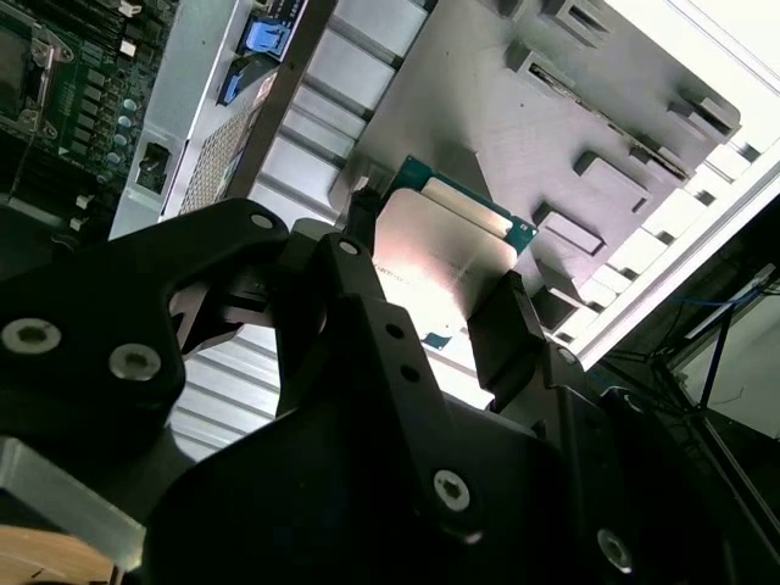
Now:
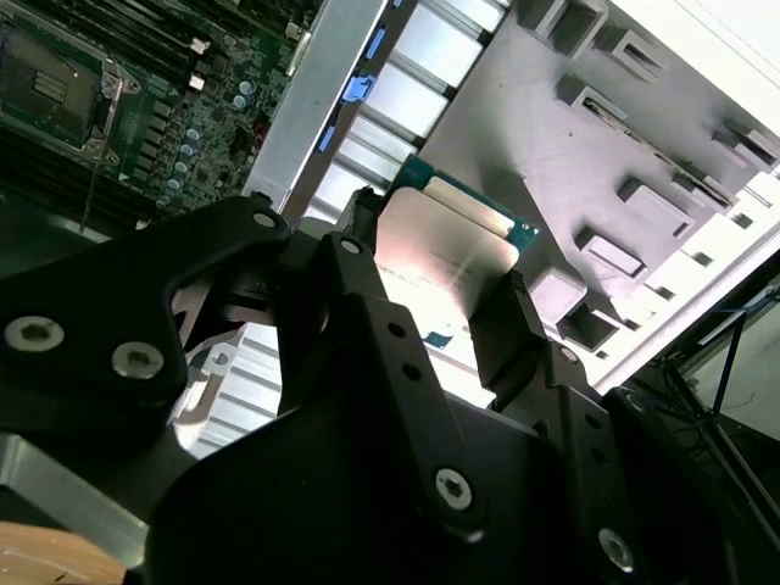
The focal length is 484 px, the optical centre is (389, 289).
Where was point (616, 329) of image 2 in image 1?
[575, 309]
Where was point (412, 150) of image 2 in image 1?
[361, 124]
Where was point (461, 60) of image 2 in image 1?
[405, 27]
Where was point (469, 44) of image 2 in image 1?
[413, 10]
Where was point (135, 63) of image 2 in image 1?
[66, 29]
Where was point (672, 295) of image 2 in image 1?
[636, 276]
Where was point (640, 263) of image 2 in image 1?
[600, 241]
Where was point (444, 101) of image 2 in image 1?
[390, 71]
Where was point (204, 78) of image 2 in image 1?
[136, 44]
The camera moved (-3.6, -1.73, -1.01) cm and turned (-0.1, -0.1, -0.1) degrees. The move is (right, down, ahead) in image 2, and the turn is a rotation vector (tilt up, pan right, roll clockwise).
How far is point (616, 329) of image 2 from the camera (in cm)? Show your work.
Match in image 1: (575, 309)
Lens distortion: small
Without the rotation = (575, 309) rotated by (0.1, 0.1, 0.1) degrees = (576, 308)
Shift in x = 576 - 616 = -40 px
Pixels from centre = 576 - 389 = 187 px
Depth = (focal length * move right - pixels from centre * move ahead) / shift = (484 * (-3.6) - 187 * (-1.01)) / (-40) = (-1742.4 - (-188.87)) / (-40) = -1553.53 / (-40) = 38.8 cm
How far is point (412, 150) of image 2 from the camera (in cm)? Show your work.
Match in image 1: (361, 124)
Lens distortion: small
Without the rotation = (361, 124) rotated by (0.1, 0.1, 0.1) degrees = (362, 123)
Shift in x = 362 - 412 = -50 px
Pixels from centre = 362 - 389 = -27 px
Depth = (focal length * move right - pixels from centre * move ahead) / shift = (484 * (-3.6) - (-27) * (-1.01)) / (-50) = (-1742.4 - 27.27) / (-50) = -1769.67 / (-50) = 35.4 cm
